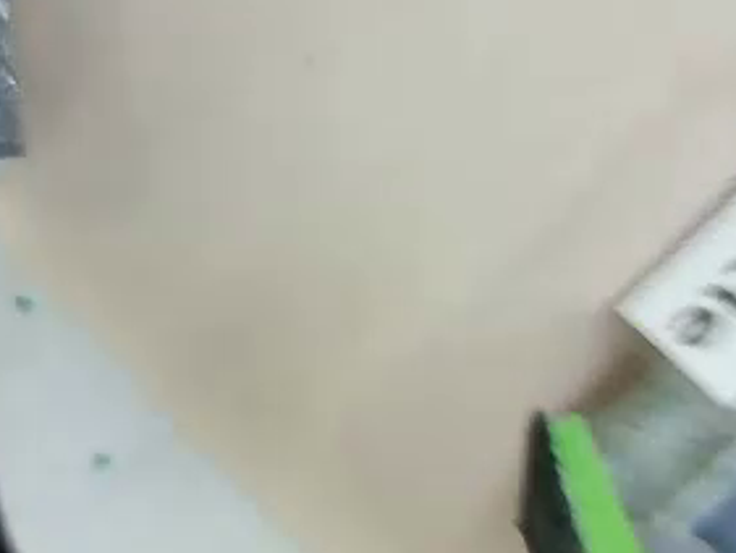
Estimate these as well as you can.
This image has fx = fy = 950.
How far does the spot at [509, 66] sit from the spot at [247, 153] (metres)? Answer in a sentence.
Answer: The actual distance between the spot at [247, 153] and the spot at [509, 66] is close to 0.100 m.
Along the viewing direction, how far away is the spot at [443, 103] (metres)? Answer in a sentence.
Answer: The distance between the lens and the spot at [443, 103] is 0.338 m.
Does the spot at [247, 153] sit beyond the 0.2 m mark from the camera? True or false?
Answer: true
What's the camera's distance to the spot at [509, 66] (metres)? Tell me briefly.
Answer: The spot at [509, 66] sits 0.338 m from the camera.
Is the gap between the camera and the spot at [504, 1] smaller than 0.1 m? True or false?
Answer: false
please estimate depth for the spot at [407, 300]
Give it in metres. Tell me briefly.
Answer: The spot at [407, 300] sits 0.349 m from the camera.
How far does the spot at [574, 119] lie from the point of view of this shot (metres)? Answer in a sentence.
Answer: From the lens, the spot at [574, 119] is about 0.343 m away.
